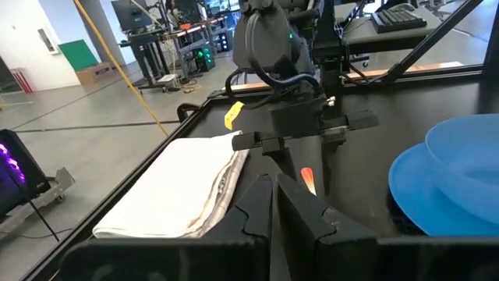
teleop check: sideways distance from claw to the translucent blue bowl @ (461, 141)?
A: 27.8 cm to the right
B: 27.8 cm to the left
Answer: A: 27.8 cm to the right
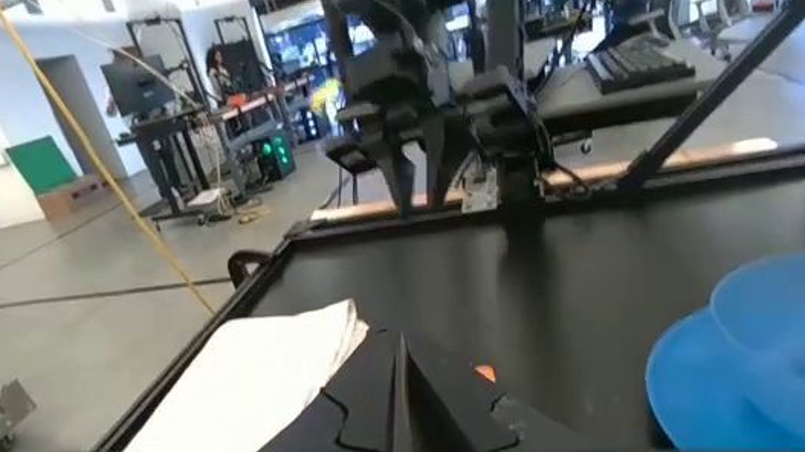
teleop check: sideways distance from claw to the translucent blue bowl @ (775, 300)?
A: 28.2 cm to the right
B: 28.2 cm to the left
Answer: A: 28.2 cm to the right
